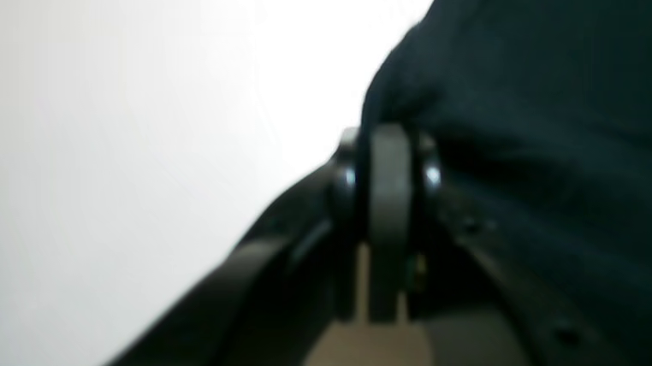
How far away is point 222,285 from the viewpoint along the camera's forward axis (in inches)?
2.82

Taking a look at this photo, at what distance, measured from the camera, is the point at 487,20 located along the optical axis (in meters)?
0.226

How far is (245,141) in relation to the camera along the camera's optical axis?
0.212 meters

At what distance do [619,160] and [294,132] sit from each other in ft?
0.478

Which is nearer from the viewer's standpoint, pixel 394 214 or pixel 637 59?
pixel 394 214

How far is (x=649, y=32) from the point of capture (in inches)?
8.64

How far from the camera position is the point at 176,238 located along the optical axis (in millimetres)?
198

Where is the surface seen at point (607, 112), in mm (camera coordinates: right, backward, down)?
(132, -204, -33)

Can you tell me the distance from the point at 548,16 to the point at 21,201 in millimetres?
256

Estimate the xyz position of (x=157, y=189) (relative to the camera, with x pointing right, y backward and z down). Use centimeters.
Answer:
(-7.0, -20.6, 0.3)

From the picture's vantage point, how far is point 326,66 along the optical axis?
0.225 meters

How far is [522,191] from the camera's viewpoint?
190mm

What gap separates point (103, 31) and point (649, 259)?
0.265 meters

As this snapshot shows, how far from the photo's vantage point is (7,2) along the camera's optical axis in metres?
0.240

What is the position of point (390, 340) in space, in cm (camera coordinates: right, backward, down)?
(2.6, -18.1, 6.2)

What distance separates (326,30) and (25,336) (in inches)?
7.12

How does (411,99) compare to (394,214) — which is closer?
(394,214)

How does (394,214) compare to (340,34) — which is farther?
(340,34)

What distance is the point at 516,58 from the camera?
21.6 cm

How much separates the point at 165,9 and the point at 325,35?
0.260 ft

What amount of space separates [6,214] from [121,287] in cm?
5.9
